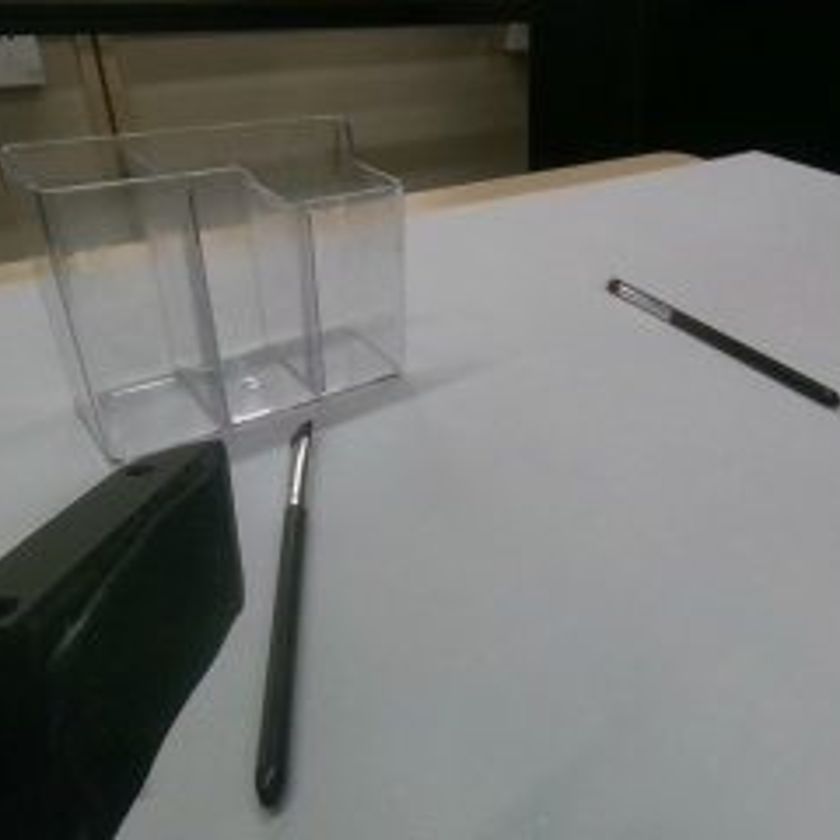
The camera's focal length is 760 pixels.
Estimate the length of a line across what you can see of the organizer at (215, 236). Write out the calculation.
Real span ≈ 11.4 cm
Edge pixels: (188, 130), (271, 412)
Span in the image = √((271 − 188)² + (412 − 130)²) = 294 px
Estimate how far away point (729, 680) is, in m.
0.210
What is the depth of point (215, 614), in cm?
8.5
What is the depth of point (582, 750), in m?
0.190
